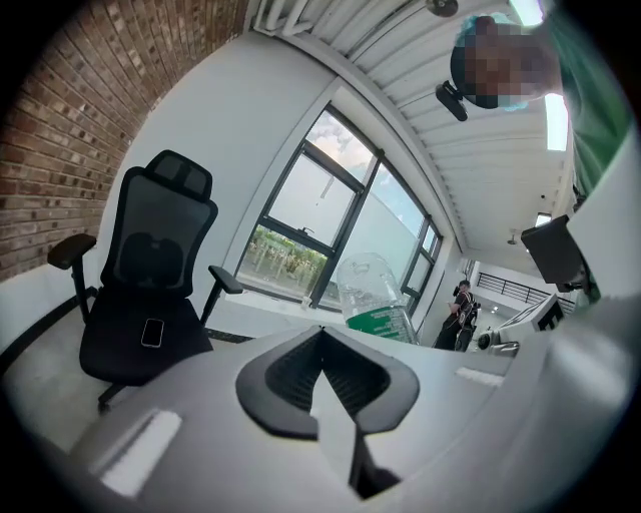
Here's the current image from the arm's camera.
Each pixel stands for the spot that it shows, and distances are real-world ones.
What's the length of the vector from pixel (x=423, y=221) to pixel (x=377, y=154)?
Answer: It's about 63.5 in.
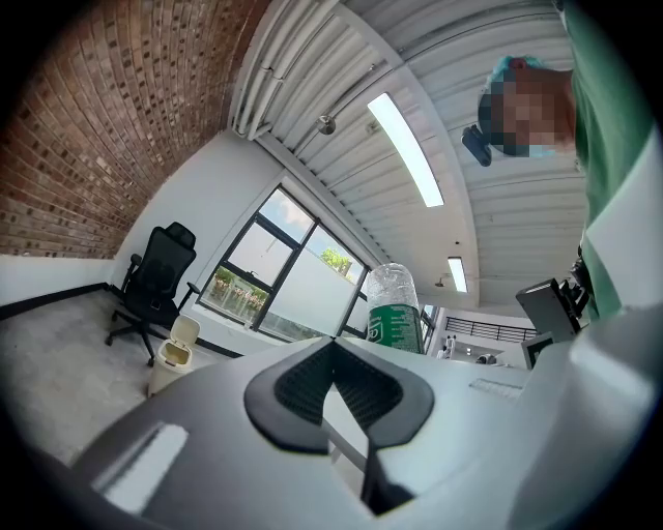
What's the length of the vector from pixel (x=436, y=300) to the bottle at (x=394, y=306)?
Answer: It's about 192.5 in.
